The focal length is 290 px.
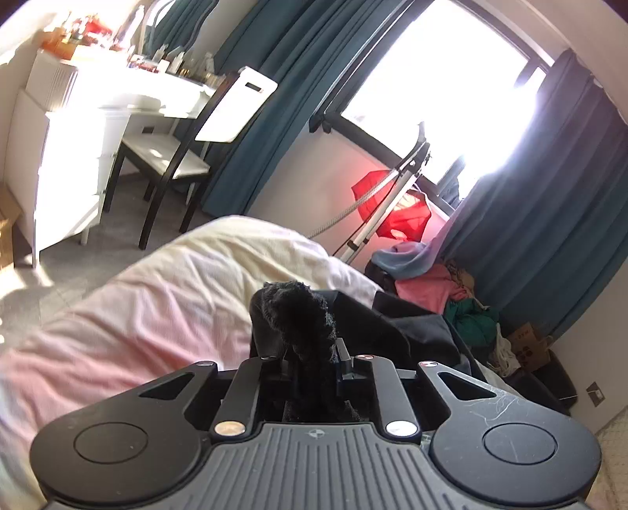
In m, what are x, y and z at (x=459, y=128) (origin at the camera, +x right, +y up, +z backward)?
(0.926, 0.946, -1.588)

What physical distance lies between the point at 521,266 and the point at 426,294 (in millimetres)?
858

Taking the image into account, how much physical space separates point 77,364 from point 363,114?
6.405 feet

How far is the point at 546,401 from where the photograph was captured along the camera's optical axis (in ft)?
3.515

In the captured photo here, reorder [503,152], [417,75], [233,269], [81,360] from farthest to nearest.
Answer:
1. [417,75]
2. [503,152]
3. [233,269]
4. [81,360]

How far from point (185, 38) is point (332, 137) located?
1.089m

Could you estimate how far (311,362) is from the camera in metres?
0.100

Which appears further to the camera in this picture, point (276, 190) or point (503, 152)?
point (276, 190)

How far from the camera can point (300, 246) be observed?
0.605m

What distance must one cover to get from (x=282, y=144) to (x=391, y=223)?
806 millimetres

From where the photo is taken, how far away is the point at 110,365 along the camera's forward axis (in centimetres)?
23.6

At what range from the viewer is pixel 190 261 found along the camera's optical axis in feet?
1.400

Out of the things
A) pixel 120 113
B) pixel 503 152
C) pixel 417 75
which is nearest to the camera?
pixel 120 113

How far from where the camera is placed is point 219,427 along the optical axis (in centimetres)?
6.2

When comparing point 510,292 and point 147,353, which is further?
point 510,292

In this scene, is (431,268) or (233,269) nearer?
(233,269)

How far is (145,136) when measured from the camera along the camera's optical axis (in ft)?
4.122

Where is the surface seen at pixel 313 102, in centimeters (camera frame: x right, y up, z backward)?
(-1.6, 101.6, -154.7)

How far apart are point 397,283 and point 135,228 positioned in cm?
138.5

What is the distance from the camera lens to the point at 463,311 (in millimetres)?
1382

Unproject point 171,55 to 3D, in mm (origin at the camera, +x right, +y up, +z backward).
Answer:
(-759, 1155, -1105)

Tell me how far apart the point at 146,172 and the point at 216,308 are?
109.3 cm

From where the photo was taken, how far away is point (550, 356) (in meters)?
1.558
